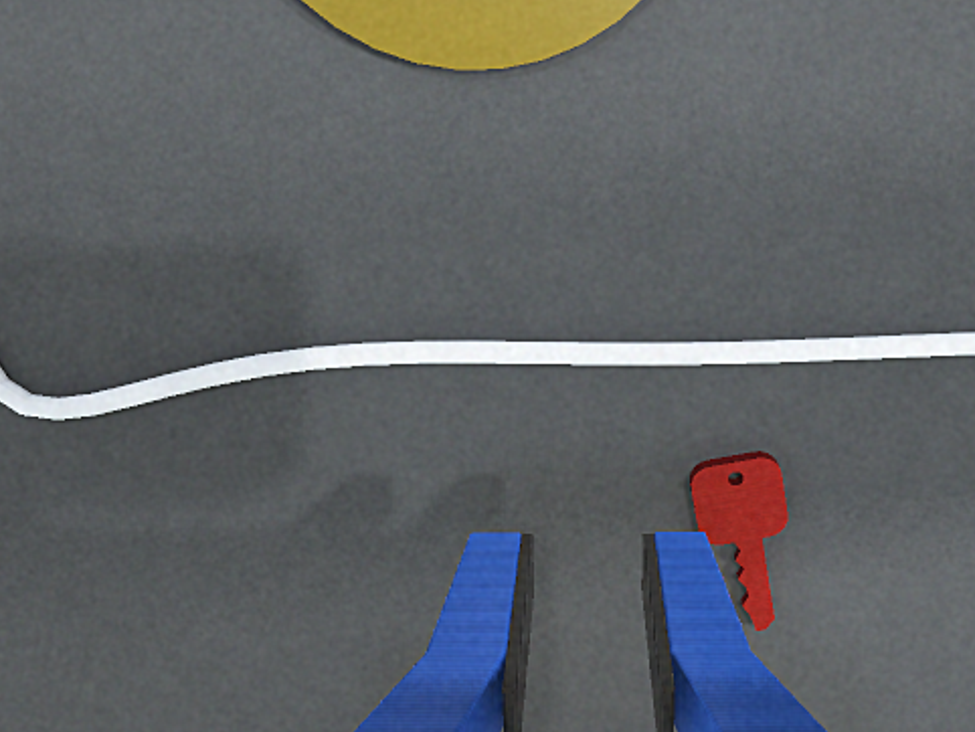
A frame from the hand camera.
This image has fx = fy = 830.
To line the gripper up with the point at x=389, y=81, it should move four centimetres to the left and six centimetres up.
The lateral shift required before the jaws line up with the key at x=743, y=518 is four centimetres to the right.
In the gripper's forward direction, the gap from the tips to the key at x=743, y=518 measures eight centimetres.
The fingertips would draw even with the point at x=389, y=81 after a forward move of nine centimetres.
